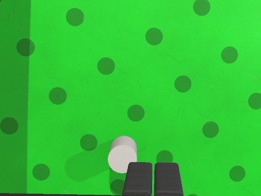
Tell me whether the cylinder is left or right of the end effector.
left
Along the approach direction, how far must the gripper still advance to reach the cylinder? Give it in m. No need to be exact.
0.09m
